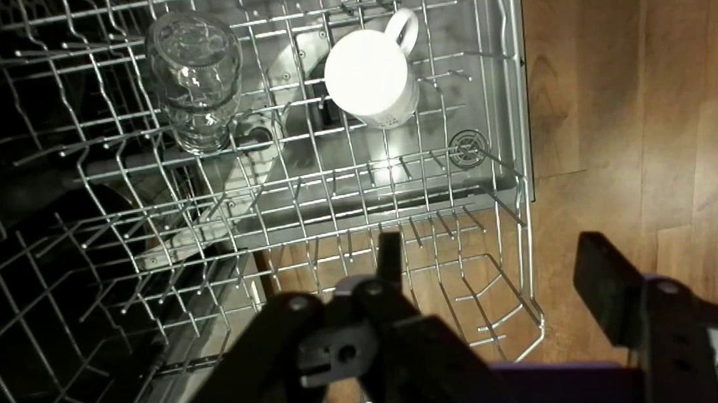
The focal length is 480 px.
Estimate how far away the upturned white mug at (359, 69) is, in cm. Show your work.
Physical size ≈ 8.3 cm
Edges: (324, 70), (411, 68)
Size in pixels = √((411 − 324)² + (70 − 68)²) = 87 px
Depth = focal length × physical size ÷ size in pixels = 480 × 8.3 ÷ 87 = 45.8 cm
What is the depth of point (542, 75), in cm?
116.0
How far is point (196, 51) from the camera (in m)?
0.403
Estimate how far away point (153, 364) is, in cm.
60.5
